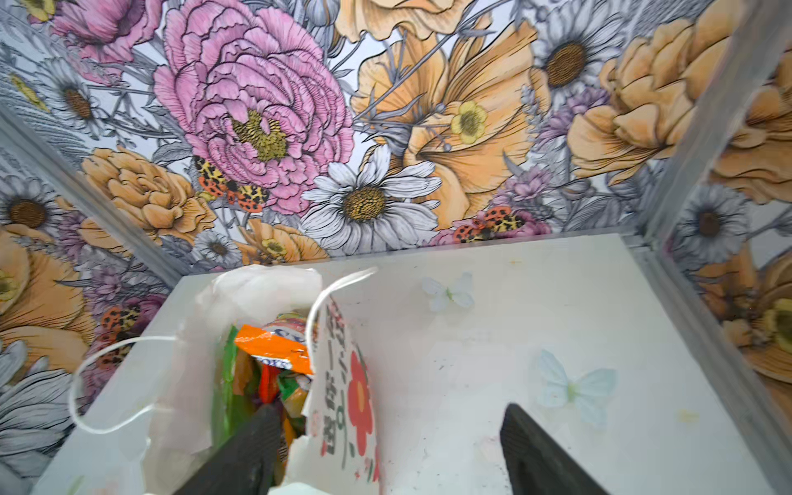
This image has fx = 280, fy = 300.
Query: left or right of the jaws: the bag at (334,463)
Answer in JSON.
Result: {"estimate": "left"}
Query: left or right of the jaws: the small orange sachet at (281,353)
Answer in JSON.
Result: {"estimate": "left"}
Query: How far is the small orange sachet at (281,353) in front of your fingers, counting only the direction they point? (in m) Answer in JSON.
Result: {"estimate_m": 0.149}
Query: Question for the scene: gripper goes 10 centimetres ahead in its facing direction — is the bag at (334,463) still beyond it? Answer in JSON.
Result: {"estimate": false}
